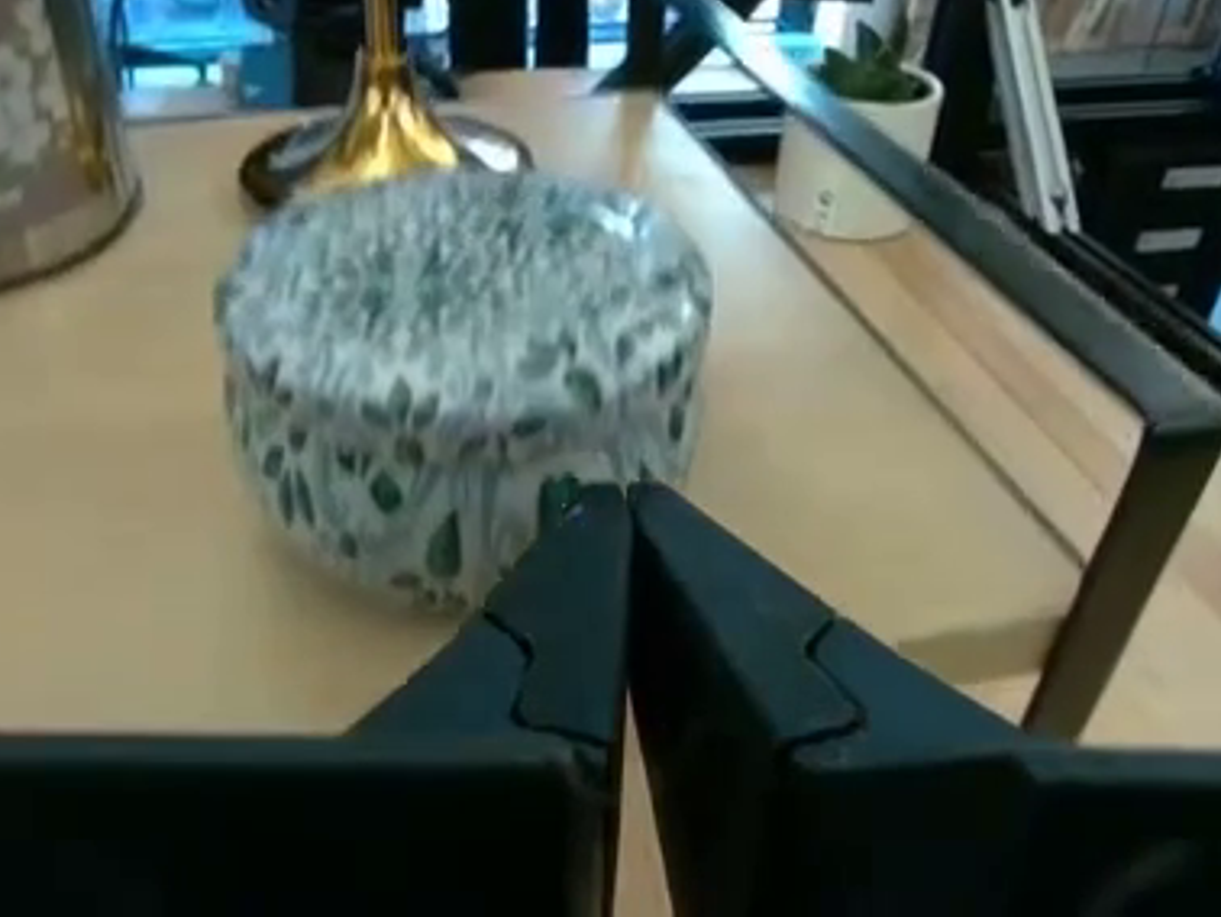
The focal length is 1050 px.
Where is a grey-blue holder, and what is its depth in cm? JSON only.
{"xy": [460, 385], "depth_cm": 11.0}
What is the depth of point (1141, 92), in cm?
69.0
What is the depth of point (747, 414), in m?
0.171
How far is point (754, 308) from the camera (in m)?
0.202
